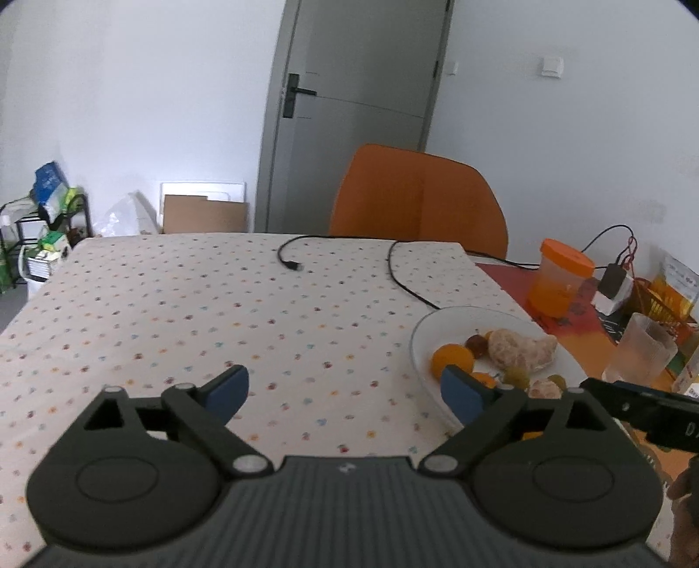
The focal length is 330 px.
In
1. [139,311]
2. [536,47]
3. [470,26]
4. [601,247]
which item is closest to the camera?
[139,311]

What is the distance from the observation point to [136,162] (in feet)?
4.358

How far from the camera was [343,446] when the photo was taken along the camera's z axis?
22.4 cm

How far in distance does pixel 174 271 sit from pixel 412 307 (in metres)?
0.313

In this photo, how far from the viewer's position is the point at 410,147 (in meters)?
1.677

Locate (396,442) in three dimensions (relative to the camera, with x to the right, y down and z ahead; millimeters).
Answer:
(38, 117, 233)

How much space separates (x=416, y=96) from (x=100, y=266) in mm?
1715

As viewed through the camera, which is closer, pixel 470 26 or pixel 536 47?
pixel 536 47

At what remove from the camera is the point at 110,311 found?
0.293 m

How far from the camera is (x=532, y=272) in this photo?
623 mm

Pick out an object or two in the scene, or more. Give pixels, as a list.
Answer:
- black cable (416, 294)

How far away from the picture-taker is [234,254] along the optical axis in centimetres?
44.8

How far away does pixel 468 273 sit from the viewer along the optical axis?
535mm

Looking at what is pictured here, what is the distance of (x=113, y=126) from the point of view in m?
1.181

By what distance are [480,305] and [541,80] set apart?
102.7 cm

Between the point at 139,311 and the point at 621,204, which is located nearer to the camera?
the point at 139,311

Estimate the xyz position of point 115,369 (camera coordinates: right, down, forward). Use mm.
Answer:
(-209, 69, 231)

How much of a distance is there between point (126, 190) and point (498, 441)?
1.892m
